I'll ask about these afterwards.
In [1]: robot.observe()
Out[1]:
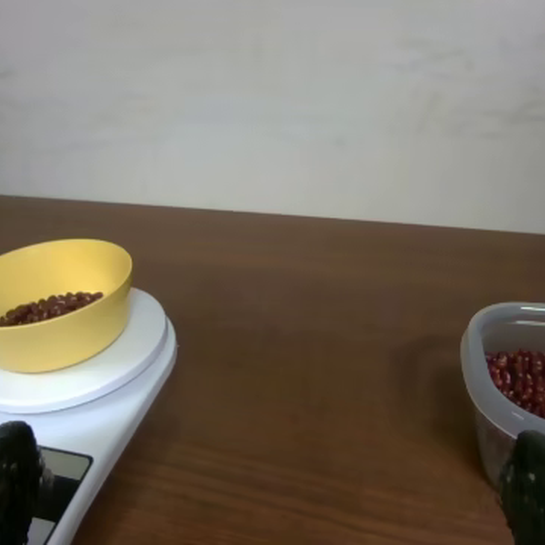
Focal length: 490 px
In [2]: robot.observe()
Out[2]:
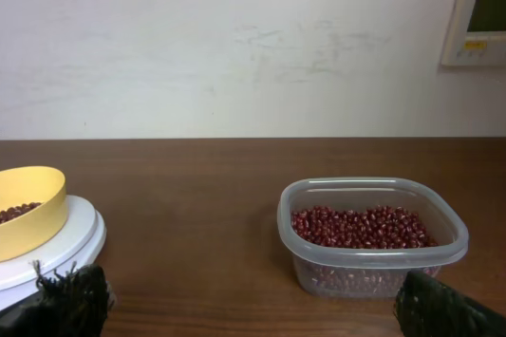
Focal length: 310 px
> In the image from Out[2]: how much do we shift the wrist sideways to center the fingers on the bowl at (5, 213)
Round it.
Left 28 cm
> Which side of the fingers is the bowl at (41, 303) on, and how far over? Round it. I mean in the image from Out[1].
Left 18 cm
